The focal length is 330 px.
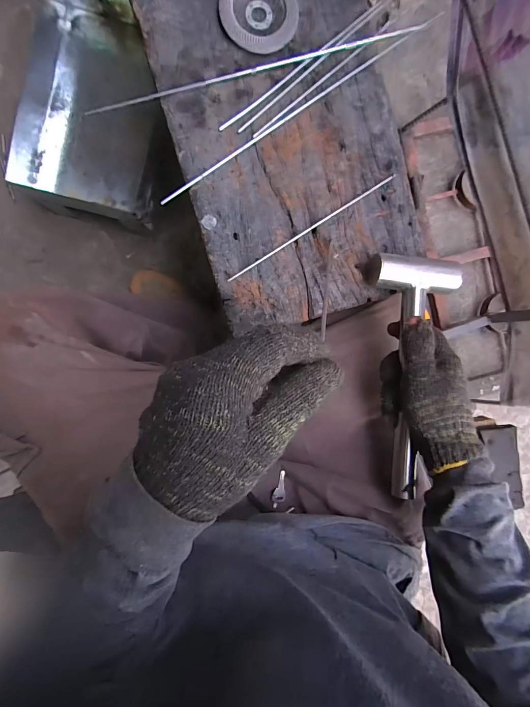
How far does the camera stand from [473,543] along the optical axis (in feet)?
0.935

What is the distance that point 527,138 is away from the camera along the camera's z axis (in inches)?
22.85

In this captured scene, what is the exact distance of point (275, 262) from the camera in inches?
14.95

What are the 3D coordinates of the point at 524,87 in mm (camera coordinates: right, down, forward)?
(440, -452, 566)

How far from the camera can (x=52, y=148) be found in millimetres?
640

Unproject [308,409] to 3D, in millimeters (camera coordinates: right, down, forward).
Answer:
(25, 32, 194)

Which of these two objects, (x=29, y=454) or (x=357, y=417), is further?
(x=357, y=417)

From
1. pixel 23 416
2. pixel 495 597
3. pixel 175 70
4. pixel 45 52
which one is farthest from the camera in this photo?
pixel 45 52

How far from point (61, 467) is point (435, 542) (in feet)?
1.204

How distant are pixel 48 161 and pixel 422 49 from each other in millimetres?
884

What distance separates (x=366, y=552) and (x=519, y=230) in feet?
2.070

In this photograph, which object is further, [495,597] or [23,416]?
[23,416]

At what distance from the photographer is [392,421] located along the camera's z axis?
0.364 m

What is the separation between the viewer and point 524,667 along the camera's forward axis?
0.252 meters

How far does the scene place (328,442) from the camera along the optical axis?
1.382 ft

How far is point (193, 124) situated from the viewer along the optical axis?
361mm

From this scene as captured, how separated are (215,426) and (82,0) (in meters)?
0.883

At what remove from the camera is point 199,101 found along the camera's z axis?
361 millimetres

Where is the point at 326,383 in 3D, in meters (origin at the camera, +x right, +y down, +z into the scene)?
(0.036, 0.018, 0.197)

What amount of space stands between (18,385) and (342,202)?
0.382m

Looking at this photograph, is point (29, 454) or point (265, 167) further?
point (265, 167)

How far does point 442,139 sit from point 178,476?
0.937 metres

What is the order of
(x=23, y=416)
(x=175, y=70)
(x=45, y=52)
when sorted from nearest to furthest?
(x=23, y=416)
(x=175, y=70)
(x=45, y=52)
